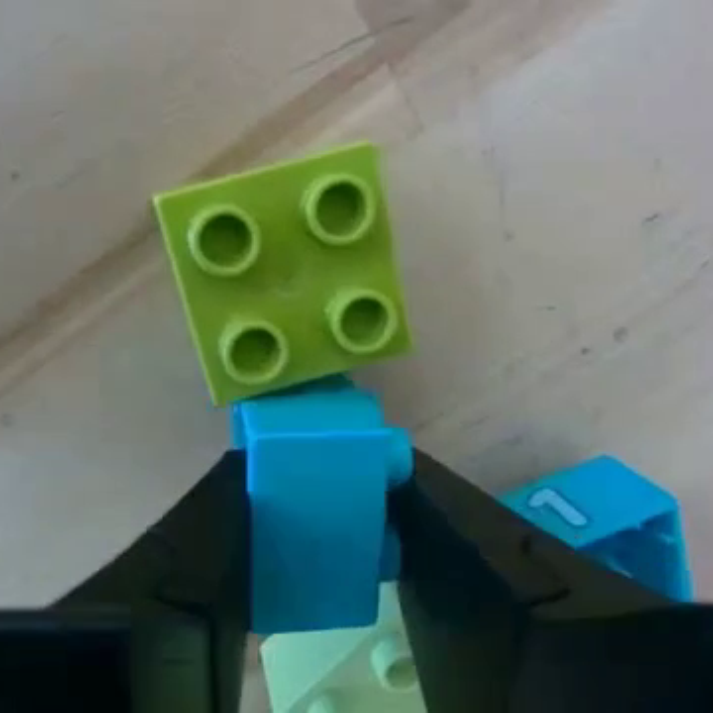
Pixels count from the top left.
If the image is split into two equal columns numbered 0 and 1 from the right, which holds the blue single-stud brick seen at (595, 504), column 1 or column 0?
column 0

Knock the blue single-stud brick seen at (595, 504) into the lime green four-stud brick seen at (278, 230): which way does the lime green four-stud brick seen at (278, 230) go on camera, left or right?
left

